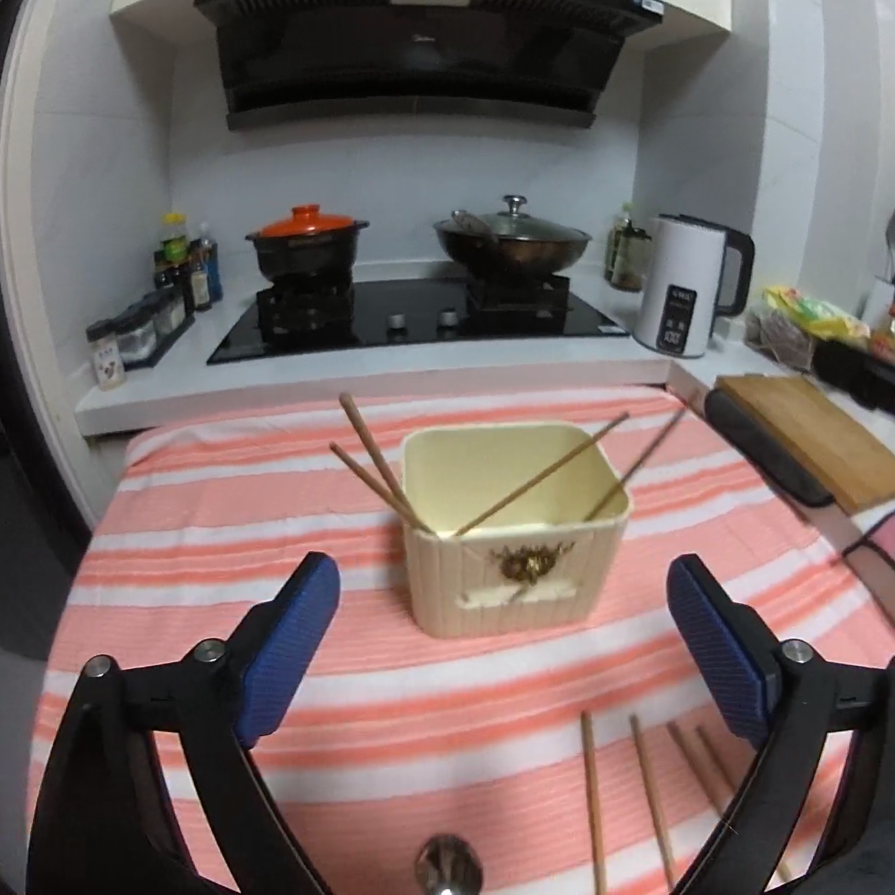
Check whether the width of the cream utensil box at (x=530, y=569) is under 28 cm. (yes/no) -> Yes
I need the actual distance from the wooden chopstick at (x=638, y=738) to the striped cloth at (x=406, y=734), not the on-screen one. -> distance from the wooden chopstick at (x=638, y=738) to the striped cloth at (x=406, y=734) is roughly 17.1 cm
